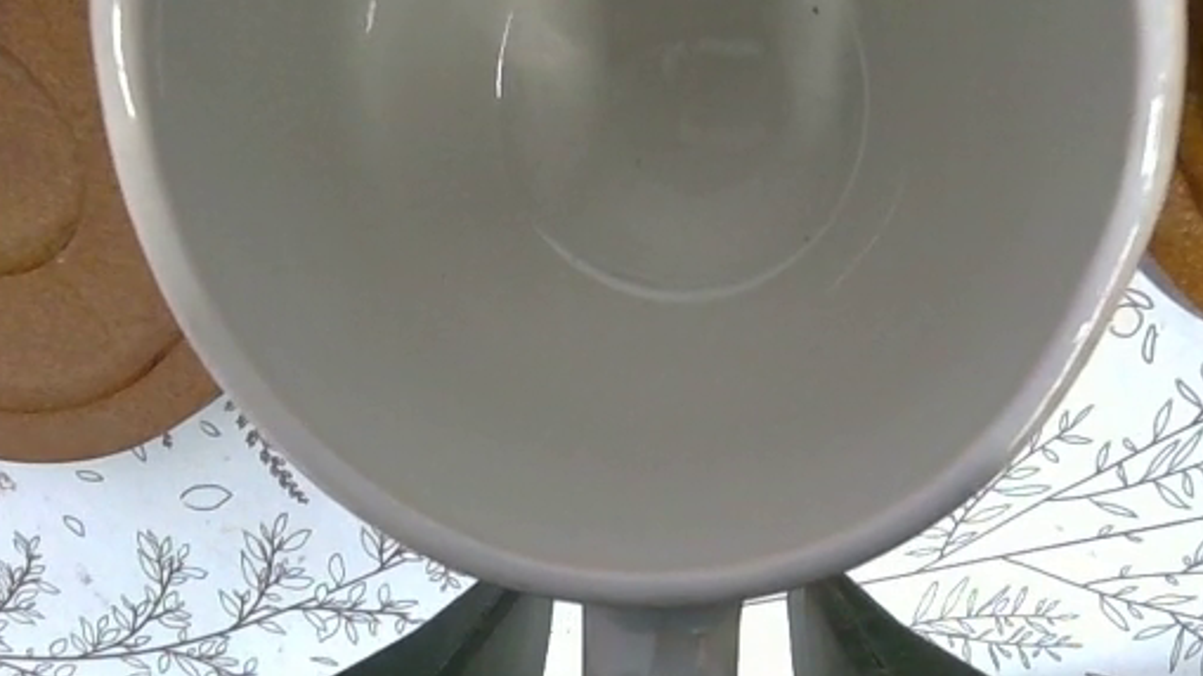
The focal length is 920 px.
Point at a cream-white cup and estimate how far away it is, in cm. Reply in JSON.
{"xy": [636, 185], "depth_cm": 13.0}
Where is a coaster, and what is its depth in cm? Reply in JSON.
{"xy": [22, 232], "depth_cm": 15.8}
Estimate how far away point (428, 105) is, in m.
0.106
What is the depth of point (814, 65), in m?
0.126
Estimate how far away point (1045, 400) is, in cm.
7.2
